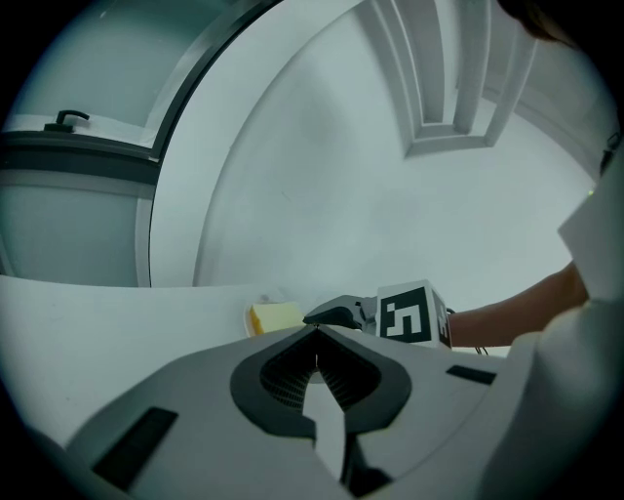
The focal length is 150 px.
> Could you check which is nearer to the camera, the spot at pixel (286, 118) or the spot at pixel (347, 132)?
The spot at pixel (286, 118)
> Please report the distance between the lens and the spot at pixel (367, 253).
Approx. 91.8 centimetres
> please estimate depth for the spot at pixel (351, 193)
Approx. 63.8 centimetres
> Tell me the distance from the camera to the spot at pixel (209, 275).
Approx. 38.3 centimetres
